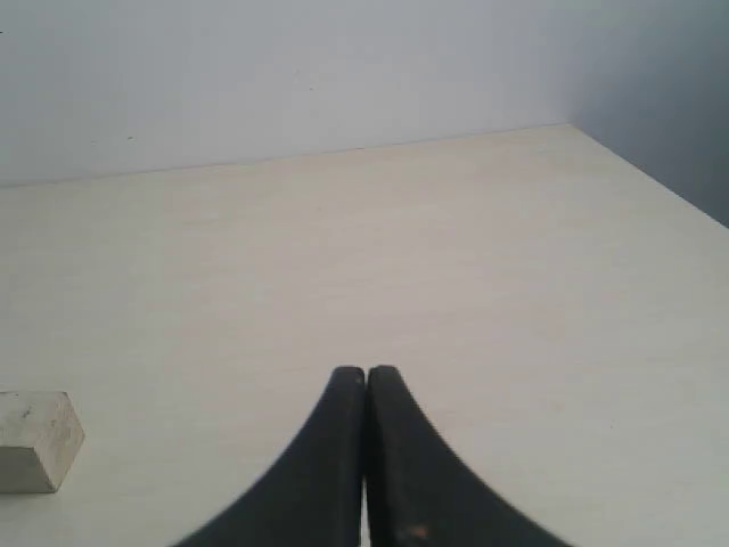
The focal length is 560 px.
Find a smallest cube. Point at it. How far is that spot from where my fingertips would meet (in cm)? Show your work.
Where the fingertips would meet: at (360, 399), depth ≈ 12.0 cm
Smallest cube: at (37, 440), depth ≈ 29.3 cm
Ahead = object depth - fingertip depth = 29.3 - 12.0 = 17.3 cm
Right of the fingertips ≈ -16.8 cm
Down from the fingertips ≈ 6.6 cm
Straight-line distance = sqrt(ahead^2 + right^2 + down^2) = sqrt(17.3^2 + (-16.8)^2 + 6.6^2) = 25.0 cm
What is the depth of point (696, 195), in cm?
82.9
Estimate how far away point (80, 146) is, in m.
0.634
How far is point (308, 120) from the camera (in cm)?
65.7
